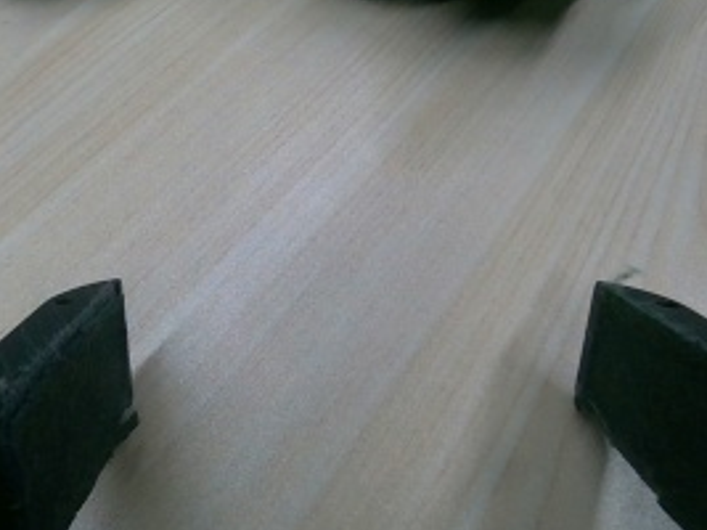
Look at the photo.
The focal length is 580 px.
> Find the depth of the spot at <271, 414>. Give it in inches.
~4.0 inches.
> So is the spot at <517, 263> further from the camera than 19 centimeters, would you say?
No.
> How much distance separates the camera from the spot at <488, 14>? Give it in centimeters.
~15.7 centimeters.
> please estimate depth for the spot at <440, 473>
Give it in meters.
~0.099 meters.
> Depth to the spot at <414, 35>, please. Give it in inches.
~6.0 inches.
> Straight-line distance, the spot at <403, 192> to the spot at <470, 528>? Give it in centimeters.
~6.8 centimeters.
